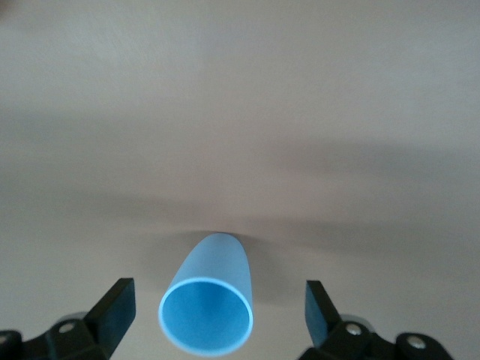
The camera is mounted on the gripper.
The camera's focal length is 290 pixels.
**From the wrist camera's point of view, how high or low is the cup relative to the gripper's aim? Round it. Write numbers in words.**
three inches down

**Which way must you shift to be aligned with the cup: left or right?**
left

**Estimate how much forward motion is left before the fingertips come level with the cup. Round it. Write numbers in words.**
five inches

